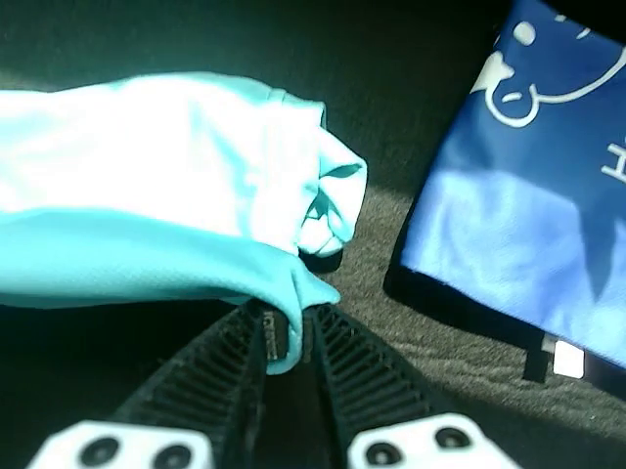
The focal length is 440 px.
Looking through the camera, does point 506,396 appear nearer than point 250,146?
No

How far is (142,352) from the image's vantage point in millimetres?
227

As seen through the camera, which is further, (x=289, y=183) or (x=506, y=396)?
(x=506, y=396)

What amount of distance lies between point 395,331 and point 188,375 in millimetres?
163

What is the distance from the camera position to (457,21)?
0.240 meters

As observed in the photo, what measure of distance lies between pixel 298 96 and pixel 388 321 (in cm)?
13.0

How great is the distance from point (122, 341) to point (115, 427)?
16.7 cm

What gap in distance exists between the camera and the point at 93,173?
17.6 cm

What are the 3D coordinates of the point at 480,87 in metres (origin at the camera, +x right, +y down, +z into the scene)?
(0.079, -0.074, 0.223)

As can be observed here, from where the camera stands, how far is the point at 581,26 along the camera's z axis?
0.771 ft

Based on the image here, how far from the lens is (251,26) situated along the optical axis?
228 millimetres

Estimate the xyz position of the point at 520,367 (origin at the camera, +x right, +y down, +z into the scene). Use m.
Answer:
(0.111, 0.075, 0.249)

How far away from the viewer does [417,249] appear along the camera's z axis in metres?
0.202

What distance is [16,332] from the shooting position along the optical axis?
222mm

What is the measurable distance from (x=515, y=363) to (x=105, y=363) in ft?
0.726

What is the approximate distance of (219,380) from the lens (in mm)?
95

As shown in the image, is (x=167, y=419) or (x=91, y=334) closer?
(x=167, y=419)
